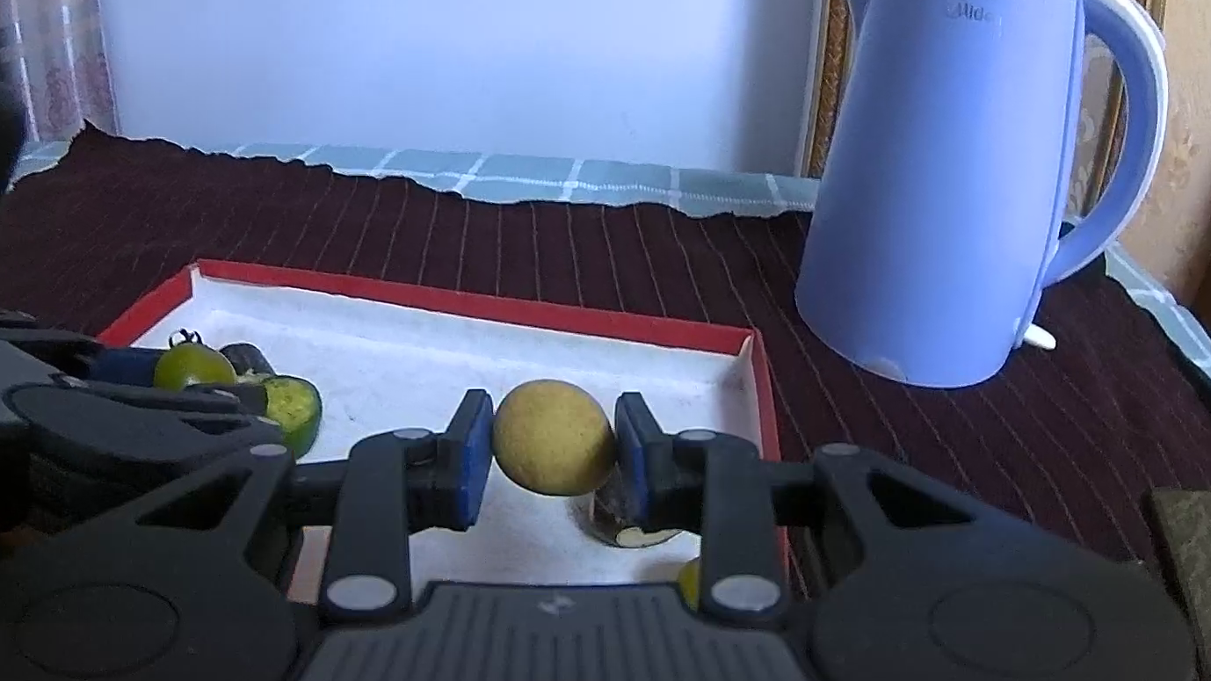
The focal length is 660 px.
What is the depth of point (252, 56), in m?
0.924
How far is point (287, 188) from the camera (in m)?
0.529
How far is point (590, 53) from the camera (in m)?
0.791
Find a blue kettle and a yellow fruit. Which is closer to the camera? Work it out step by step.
Blue kettle: pixel (935, 245), depth: about 29.4 cm
Yellow fruit: pixel (554, 443), depth: about 12.7 cm
Compare the depths: 12.7 < 29.4
Closer to the camera: yellow fruit
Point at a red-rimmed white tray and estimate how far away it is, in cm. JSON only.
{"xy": [393, 356], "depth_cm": 32.8}
